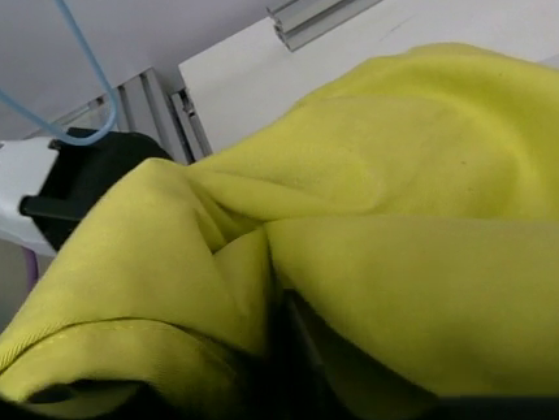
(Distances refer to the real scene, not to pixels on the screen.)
Distance, the point at (x=47, y=90) to the point at (x=8, y=146)?
about 12 inches
Depth to the point at (x=354, y=44), please.
about 20 inches
Is the camera closer to the point at (x=194, y=255) than to the point at (x=482, y=89)? Yes or no?
yes
Give me the depth of the point at (x=8, y=146).
about 12 inches
